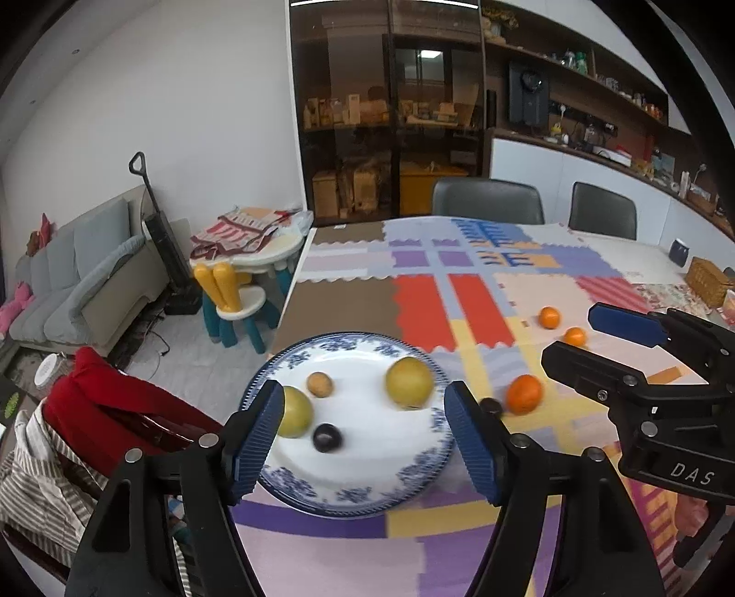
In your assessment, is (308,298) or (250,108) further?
(250,108)

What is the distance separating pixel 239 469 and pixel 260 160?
5.479 feet

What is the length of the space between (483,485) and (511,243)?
0.63 m

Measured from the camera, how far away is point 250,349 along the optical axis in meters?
1.37

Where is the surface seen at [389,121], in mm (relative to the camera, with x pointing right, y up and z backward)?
(110, 827, -1022)

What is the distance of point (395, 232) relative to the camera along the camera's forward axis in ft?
2.06

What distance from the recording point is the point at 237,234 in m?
1.26

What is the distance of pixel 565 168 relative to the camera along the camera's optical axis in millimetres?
963

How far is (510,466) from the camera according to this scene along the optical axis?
67 mm

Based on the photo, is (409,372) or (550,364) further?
(409,372)

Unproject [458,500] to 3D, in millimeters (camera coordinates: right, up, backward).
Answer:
(80, -161, -193)

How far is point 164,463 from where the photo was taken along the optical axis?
6.3 cm

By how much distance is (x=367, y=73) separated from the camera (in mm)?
939

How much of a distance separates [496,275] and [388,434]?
0.36 metres

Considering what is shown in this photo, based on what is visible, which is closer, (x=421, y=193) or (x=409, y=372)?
(x=409, y=372)

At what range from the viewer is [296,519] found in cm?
18.6

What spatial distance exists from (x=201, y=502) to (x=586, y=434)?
33.9 cm

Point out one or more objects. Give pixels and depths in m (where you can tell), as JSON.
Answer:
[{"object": "small brown fruit", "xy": [320, 385], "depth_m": 0.277}, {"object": "blue-and-white plate", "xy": [413, 473], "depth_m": 0.207}, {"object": "orange", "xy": [524, 393], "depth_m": 0.237}, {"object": "dark plum", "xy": [327, 438], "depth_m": 0.227}, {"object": "wicker basket", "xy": [709, 281]}]
